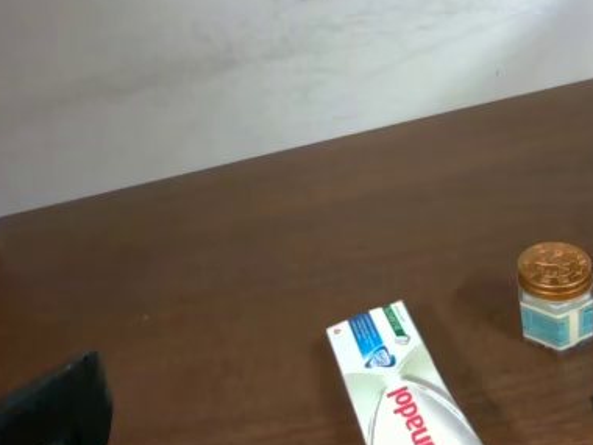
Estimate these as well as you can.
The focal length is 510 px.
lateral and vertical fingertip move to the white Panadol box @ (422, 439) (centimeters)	3.0 to the right and 13.1 down
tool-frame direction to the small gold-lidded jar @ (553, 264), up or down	down
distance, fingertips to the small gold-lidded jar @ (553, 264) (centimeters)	21.2
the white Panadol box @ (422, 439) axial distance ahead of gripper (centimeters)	9.0
